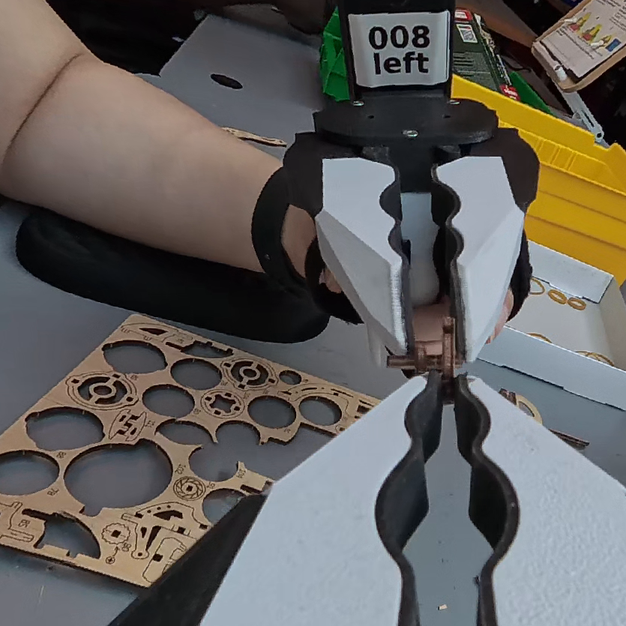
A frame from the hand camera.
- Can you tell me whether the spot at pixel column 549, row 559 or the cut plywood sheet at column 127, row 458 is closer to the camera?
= spot at pixel column 549, row 559
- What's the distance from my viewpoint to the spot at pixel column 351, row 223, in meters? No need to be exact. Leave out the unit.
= 0.19
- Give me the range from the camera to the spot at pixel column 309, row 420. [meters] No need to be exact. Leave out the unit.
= 0.35
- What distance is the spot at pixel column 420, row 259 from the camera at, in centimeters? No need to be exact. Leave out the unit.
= 25
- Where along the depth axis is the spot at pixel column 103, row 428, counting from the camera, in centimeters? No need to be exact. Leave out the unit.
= 31
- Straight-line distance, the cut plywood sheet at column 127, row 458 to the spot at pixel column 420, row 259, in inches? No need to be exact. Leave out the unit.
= 7
